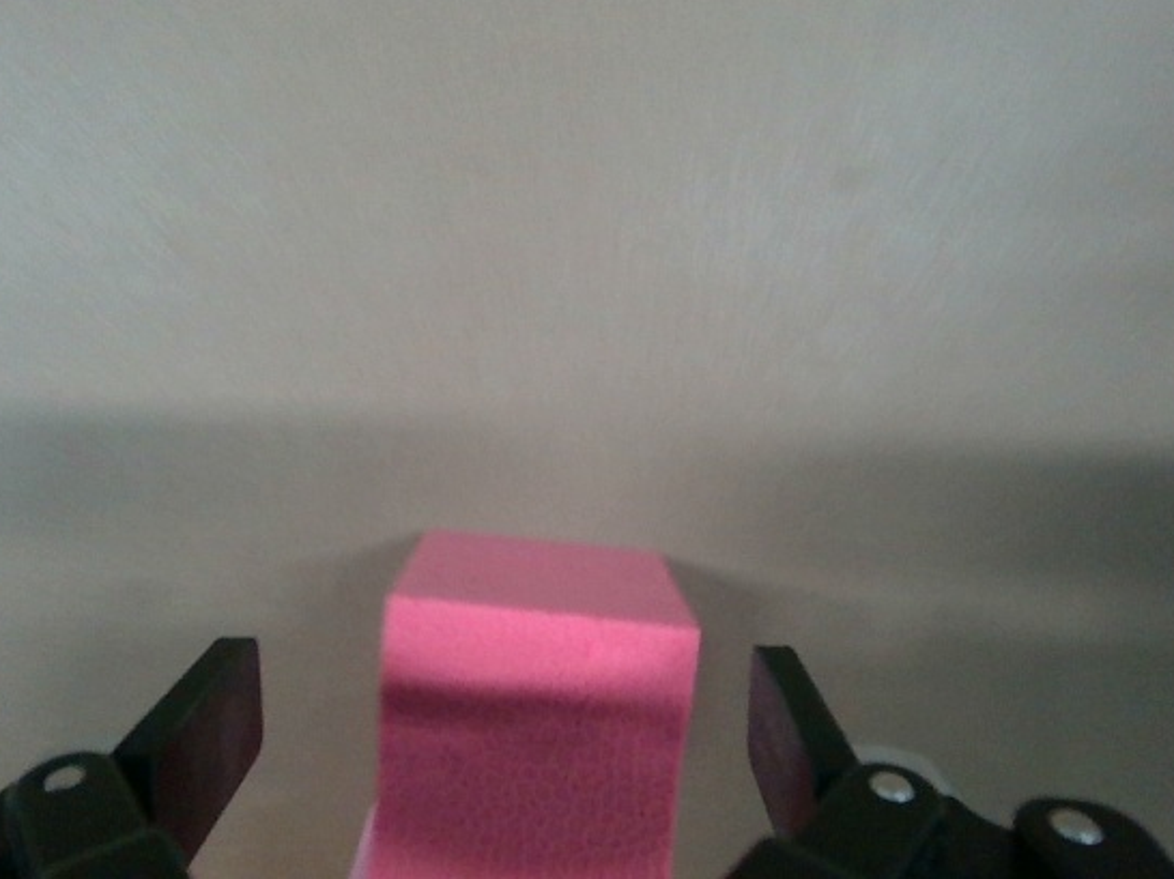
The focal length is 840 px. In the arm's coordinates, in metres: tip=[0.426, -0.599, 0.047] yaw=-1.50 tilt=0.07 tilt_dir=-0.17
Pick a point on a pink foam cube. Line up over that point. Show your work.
Pink foam cube: at (536, 658)
Spot straight below the gripper: (507, 687)
Error right in the image ≈ 0.006 m
Error up in the image ≈ 0.011 m
Image right, in the arm's axes = (cos(yaw), sin(yaw)) = (cos(-1.50), sin(-1.50)) = (0.071, -0.997)
Image up, in the arm's axes = (-sin(yaw), cos(yaw)) = (0.997, 0.071)
Move = error right · image right + error up · image up = 0.006 · (0.071, -0.997) + 0.011 · (0.997, 0.071) = (0.011, -0.005) m
New position = tip + move = (0.426, -0.599) + (0.011, -0.005) = (0.437, -0.604) m
Length of the move = √(0.011² + (-0.005)²) = 0.012 m
Lined up before moving (within 0.02 m)? 0.012 < 0.02, so yes
